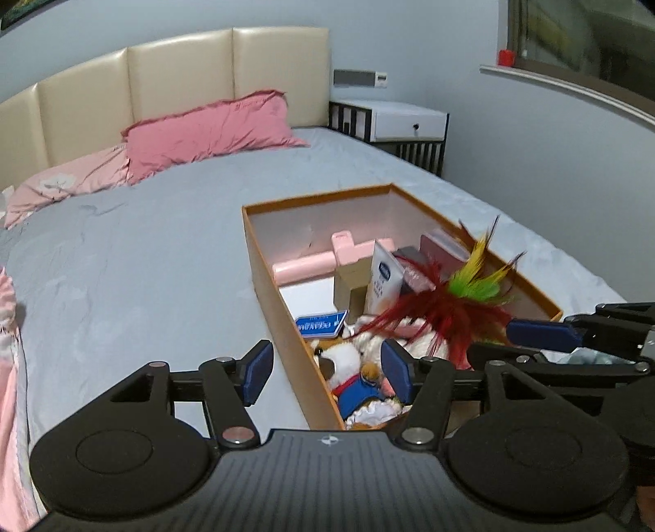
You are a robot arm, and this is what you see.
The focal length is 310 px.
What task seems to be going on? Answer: A robot seems to be sorting or picking items from an open box on a bed.
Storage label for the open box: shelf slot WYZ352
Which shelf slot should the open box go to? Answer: The open box should go to shelf slot WYZ352.
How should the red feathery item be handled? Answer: Grip gently, without crushing the feathers
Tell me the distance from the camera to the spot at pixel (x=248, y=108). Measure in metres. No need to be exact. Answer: 1.09
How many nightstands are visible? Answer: Just one
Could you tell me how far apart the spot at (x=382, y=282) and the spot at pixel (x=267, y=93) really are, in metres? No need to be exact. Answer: 1.22
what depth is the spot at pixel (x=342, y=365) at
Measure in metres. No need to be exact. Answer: 0.24
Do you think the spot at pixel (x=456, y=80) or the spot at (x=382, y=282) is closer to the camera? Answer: spot at (x=382, y=282)
